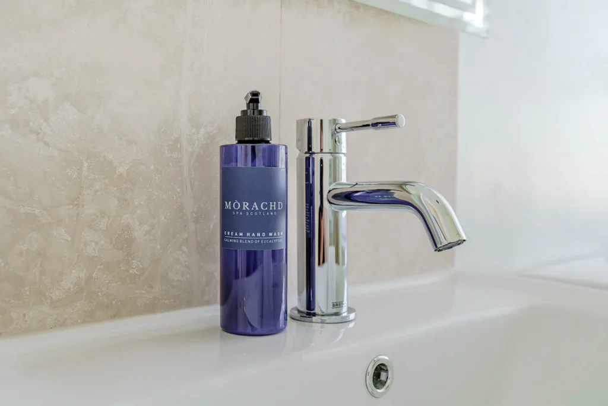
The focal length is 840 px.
Verify: width of the black pump dispenser > 5 centimeters? Write 1 for yes and 0 for no. 0
Measure the width of the chrome faucet from the image. (Unit: cm) Leave out the unit. 14.9
How far off is the faucet spout from whoever took this picture (cm)? Leave out the unit. 65.8
What is the direct line distance between the faucet spout @ (402, 201) and the black pump dispenser @ (253, 121) (cm)? Leave out the unit. 13.6
